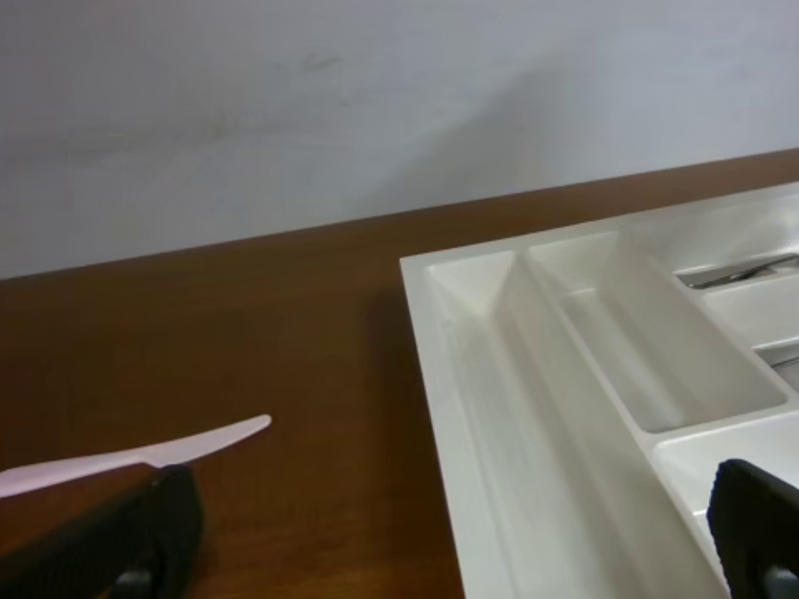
Operator: To tow the tray @ 603,385 further from the centre of the photo, which side of it should the rope be tied to, right or left?
Robot: right
Operator: Should a planner that only sees the left half of the picture be able to grasp the tray @ 603,385?
Robot: no
